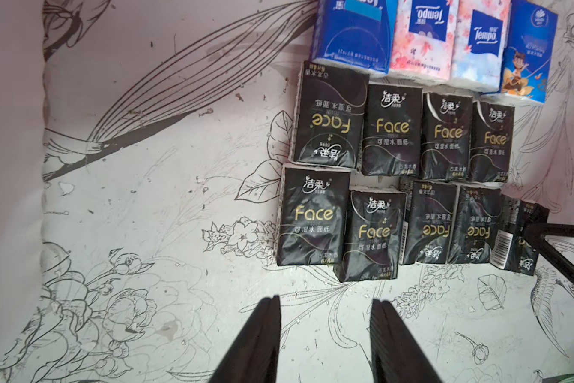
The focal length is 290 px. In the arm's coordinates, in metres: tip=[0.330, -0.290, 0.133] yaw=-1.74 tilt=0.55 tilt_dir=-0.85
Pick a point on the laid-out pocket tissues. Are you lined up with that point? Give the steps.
Laid-out pocket tissues: at (393, 135)
Where the gripper would land: (268, 220)
Offset right in the picture ≈ 0.085 m
Offset up in the picture ≈ 0.056 m
Picture right, in the arm's axes = (cos(yaw), sin(yaw)) = (cos(-1.74), sin(-1.74)) = (-0.168, -0.986)
Picture up, in the arm's axes = (-sin(yaw), cos(yaw)) = (0.986, -0.168)
Move = offset right × picture right + offset up × picture up = 0.085 × (-0.168, -0.986) + 0.056 × (0.986, -0.168) = (0.041, -0.093) m
Goal = tip + move = (0.330, -0.290) + (0.041, -0.093) = (0.371, -0.383) m
Distance to move = √(0.041² + (-0.093)²) = 0.102 m
Lined up (within 0.02 m)? 0.102 ≥ 0.02, so no
